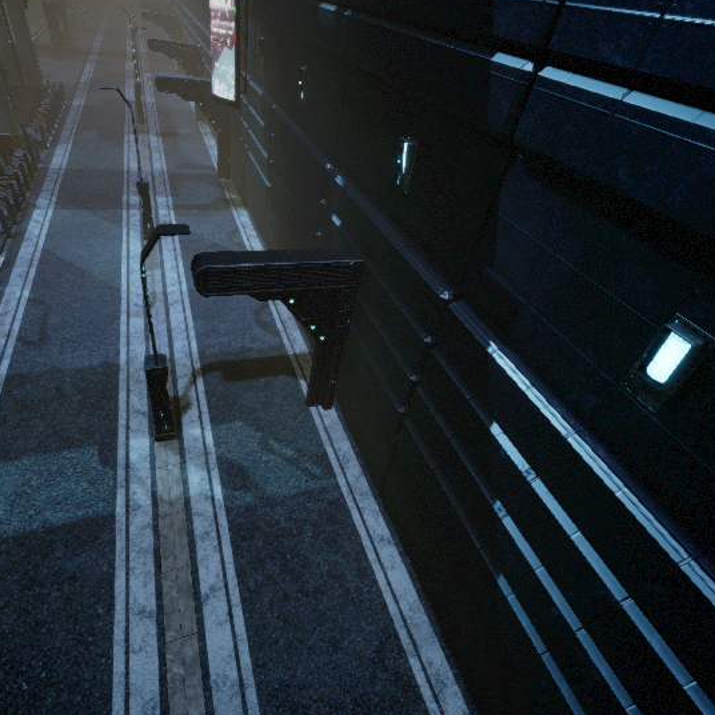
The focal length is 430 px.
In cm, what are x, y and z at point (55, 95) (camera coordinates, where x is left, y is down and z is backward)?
(2009, -1741, -2699)

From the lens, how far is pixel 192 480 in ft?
33.1

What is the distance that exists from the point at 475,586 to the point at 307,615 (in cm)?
347

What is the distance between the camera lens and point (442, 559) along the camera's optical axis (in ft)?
27.6

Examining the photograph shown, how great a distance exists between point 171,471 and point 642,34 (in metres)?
11.0

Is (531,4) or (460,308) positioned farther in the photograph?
(460,308)

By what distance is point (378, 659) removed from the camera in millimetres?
8183

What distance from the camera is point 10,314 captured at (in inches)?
512

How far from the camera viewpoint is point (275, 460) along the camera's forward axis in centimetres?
1093

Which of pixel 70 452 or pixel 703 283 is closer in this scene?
pixel 703 283

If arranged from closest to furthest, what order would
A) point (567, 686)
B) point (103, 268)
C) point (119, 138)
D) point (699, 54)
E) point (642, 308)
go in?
1. point (699, 54)
2. point (642, 308)
3. point (567, 686)
4. point (103, 268)
5. point (119, 138)

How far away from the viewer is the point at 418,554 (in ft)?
30.4

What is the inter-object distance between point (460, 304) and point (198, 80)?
21.2m

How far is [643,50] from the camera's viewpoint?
3.82 meters

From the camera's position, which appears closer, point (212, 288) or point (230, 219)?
point (212, 288)

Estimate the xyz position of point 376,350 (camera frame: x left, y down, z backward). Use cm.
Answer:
(-40, -17, -943)

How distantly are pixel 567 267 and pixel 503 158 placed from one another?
71.3 inches

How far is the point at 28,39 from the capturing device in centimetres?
2598

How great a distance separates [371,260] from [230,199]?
52.9ft

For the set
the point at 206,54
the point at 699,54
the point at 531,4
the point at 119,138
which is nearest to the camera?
the point at 699,54

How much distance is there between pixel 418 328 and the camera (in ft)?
25.7

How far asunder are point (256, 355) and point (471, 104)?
986cm

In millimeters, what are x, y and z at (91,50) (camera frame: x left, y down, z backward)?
(29907, -34504, -45665)
